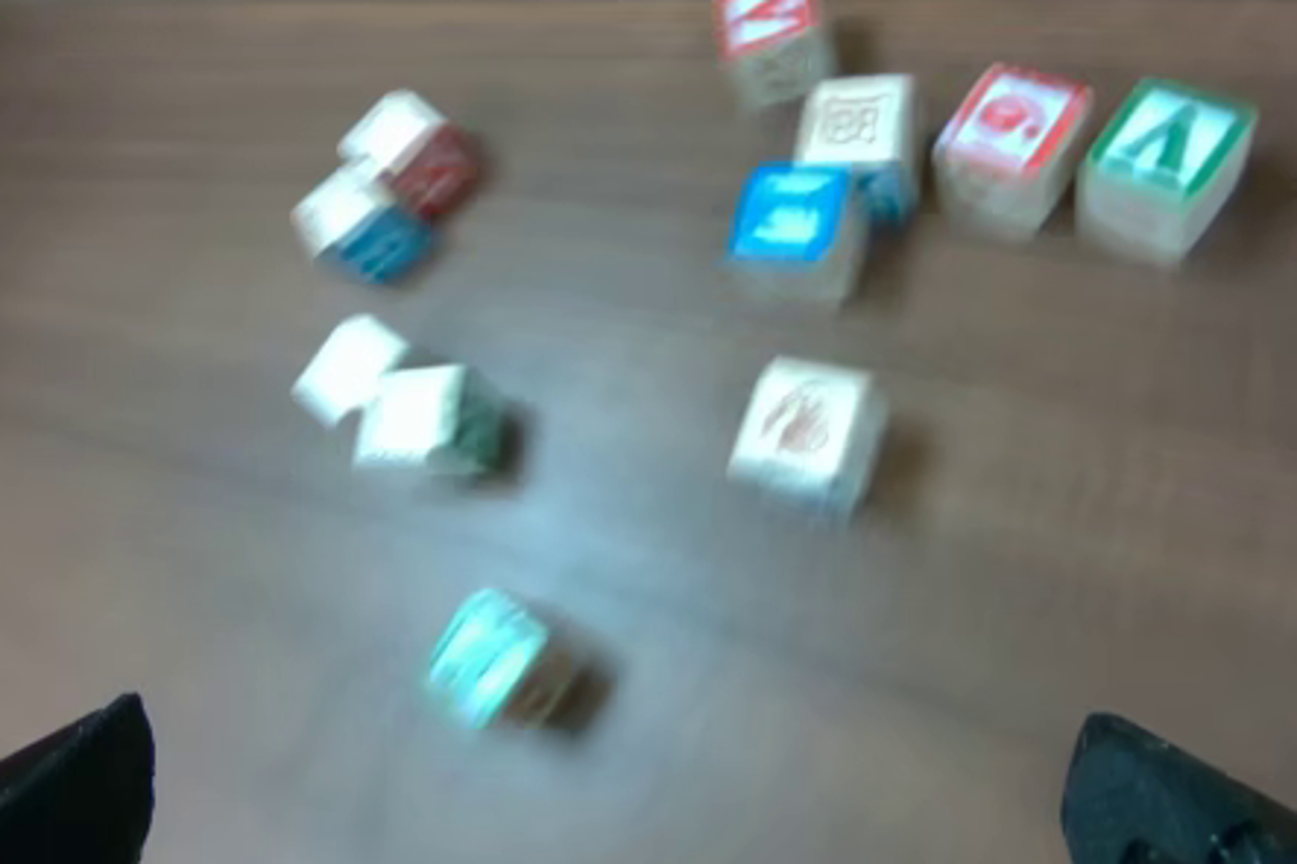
When adding a border on one side to centre the red-faced cube at (x=405, y=144), which side gets the border, right or left?
left
If the red-faced cube at (x=405, y=144) were knocked straight sideways toward the closer of the photo's left and right edges, which edge would it head for, left or right?
left
